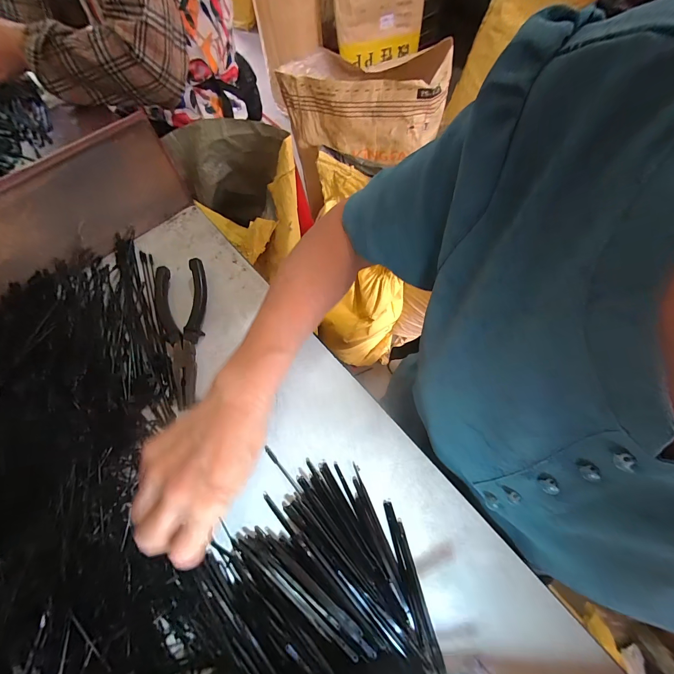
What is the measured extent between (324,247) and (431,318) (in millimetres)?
123

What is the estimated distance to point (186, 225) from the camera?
431 mm

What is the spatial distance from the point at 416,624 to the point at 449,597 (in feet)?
0.108

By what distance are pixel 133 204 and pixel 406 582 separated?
513 millimetres

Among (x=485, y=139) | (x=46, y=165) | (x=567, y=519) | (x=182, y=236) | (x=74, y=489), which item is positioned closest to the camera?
(x=485, y=139)

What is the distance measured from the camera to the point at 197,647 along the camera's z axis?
9.61 inches

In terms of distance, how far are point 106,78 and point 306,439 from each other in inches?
26.27

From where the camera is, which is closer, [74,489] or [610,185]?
[610,185]

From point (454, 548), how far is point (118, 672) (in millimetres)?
269

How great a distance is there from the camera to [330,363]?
1.102 feet

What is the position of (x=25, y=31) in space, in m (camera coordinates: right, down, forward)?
(-0.479, -0.469, 0.481)

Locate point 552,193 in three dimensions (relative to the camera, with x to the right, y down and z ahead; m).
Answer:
(0.110, -0.074, 0.161)

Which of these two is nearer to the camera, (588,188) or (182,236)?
(588,188)

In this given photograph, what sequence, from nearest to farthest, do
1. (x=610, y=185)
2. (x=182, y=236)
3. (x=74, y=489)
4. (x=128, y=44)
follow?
(x=610, y=185), (x=74, y=489), (x=182, y=236), (x=128, y=44)

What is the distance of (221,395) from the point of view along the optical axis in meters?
0.230

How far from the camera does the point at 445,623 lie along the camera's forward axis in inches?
9.64

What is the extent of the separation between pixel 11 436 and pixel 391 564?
0.343m

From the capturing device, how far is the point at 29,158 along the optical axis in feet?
1.680

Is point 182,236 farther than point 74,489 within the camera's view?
Yes

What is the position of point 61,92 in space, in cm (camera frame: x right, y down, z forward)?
(-46.5, -41.3, 53.0)

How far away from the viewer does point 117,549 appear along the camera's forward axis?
261mm

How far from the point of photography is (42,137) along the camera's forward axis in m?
0.524

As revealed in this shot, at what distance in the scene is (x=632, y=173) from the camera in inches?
5.53
